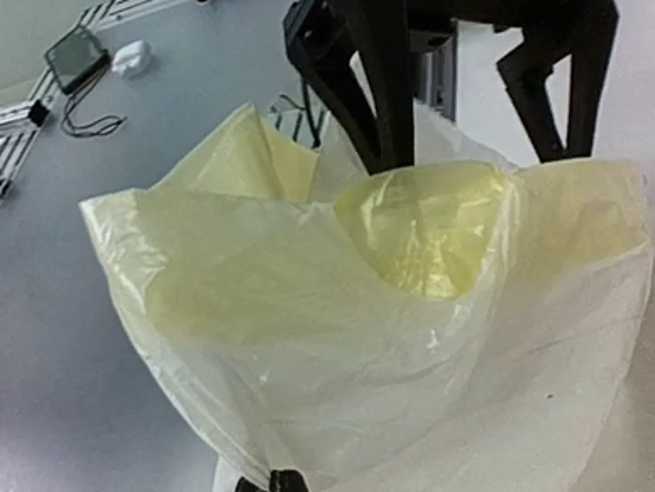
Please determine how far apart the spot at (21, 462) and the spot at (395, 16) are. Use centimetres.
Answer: 44.1
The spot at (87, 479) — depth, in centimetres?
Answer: 38.4
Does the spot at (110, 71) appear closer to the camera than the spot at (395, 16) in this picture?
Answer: no
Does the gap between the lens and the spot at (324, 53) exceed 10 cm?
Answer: yes
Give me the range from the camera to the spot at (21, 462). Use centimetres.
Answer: 41.1
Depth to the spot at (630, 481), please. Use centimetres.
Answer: 27.1
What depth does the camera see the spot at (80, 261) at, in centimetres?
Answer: 51.4
